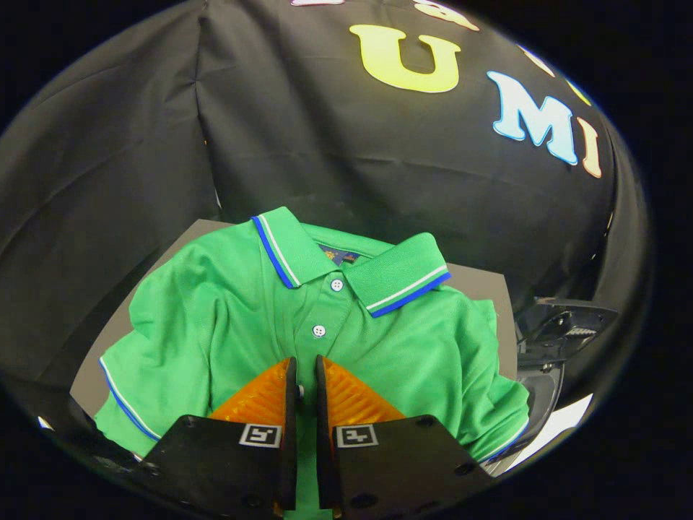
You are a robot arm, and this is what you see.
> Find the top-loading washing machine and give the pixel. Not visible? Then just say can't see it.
can't see it
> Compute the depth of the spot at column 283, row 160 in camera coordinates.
about 25.4 inches
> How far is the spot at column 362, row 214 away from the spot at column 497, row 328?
about 25.1 inches
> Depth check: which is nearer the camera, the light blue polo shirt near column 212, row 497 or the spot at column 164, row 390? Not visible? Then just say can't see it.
can't see it
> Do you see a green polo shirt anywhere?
yes
